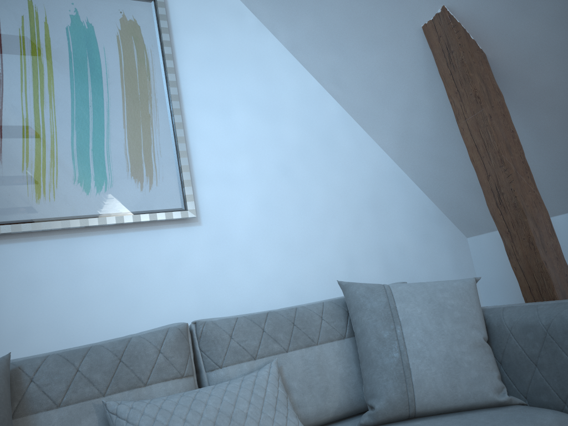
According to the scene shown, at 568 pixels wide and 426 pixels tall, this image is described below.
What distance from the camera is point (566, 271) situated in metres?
2.04

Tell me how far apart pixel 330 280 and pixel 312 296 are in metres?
0.14

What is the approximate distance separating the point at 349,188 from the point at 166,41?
124cm

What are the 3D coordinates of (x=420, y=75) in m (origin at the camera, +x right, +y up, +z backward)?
(0.67, 0.68, -2.41)

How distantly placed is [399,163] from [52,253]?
1946mm

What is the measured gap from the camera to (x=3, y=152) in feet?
6.58

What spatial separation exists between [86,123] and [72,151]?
144 mm

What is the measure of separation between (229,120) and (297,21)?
25.6 inches

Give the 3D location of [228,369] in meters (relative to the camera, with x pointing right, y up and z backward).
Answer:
(-0.18, -0.50, -1.59)

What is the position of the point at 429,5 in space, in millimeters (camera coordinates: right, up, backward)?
(630, 899, -2129)

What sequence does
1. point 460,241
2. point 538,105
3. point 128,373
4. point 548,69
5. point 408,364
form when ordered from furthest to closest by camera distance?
point 460,241 > point 538,105 > point 548,69 > point 408,364 > point 128,373

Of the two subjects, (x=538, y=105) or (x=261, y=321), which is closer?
(x=261, y=321)

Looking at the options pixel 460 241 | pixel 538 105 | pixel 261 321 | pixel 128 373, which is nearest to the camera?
pixel 128 373

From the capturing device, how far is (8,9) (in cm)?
215

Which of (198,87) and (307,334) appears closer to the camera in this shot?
(307,334)

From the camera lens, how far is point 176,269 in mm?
2238

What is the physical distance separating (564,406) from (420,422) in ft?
1.45

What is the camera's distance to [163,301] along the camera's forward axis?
85.8 inches

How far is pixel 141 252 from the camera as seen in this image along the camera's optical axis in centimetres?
219

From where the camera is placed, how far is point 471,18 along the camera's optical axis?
206 centimetres

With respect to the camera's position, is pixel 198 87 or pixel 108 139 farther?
pixel 198 87

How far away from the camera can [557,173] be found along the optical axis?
7.76 feet

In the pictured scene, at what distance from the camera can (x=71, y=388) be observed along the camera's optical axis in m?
1.36
